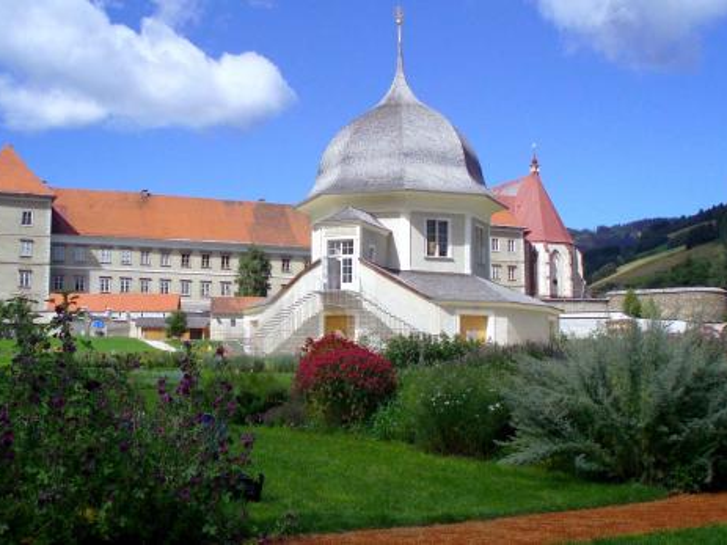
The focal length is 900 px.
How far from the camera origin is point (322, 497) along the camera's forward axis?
30.9ft

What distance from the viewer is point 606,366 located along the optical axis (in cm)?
1140

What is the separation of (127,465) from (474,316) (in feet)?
79.9

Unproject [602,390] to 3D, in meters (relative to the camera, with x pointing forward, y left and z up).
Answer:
(11.20, -2.94, -1.45)

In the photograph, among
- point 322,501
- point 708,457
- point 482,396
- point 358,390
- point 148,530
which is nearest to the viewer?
point 148,530

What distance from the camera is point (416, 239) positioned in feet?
103

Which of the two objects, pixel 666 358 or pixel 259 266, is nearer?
pixel 666 358

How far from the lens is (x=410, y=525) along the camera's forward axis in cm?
811

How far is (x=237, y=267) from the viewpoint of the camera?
77.6m

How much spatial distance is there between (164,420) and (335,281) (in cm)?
2355

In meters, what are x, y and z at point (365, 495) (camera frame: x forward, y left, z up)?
(9.66, -0.02, -2.40)

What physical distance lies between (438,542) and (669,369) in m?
4.89

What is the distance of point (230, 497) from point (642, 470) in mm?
6593

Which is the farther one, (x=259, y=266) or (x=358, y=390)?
(x=259, y=266)

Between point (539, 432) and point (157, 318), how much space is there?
55683 mm

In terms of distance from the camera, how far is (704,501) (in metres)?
10.1

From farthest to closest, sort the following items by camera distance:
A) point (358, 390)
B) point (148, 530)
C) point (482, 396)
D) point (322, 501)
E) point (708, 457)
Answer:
point (358, 390)
point (482, 396)
point (708, 457)
point (322, 501)
point (148, 530)

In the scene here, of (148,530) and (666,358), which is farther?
(666,358)

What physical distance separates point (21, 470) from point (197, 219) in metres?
74.7

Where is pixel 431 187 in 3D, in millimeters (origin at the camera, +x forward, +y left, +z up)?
(31267, -2338, 2944)

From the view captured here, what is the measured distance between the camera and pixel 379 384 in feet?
51.5

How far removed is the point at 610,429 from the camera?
11.2 m

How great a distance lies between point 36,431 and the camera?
577cm
